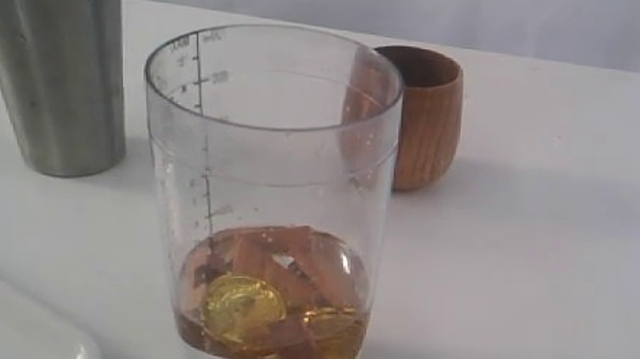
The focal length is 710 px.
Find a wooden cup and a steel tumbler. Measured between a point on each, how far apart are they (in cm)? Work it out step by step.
Wooden cup: at (422, 113), depth ≈ 42.9 cm
Steel tumbler: at (51, 57), depth ≈ 40.1 cm
Gap across the image ≈ 20.9 cm
Depth gap = 42.9 - 40.1 = 2.8 cm
Distance = √(gap across the image² + depth gap²) = √(20.9² + 2.8²) = 21.1 cm
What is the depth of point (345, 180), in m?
0.233
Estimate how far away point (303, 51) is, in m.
0.271
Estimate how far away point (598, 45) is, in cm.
75.3
